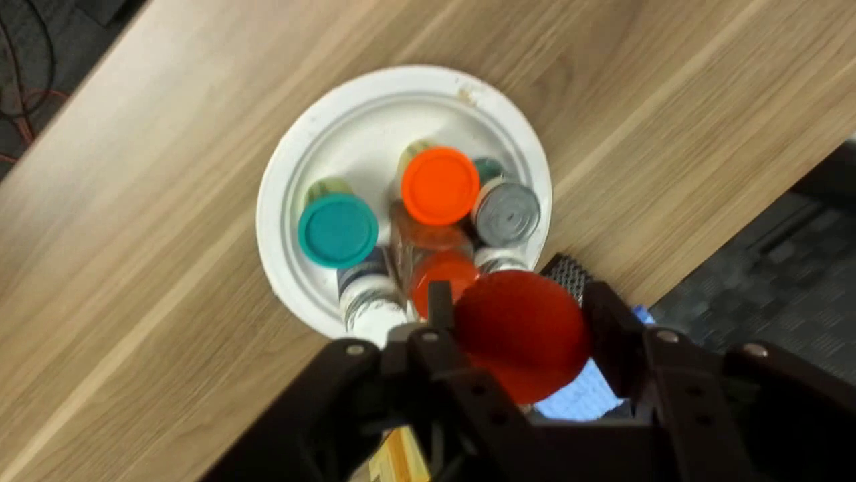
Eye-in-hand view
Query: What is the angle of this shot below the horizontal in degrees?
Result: 63
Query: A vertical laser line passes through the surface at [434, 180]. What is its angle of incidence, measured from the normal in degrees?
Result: 4
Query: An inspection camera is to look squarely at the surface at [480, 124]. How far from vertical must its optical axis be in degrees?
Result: 39
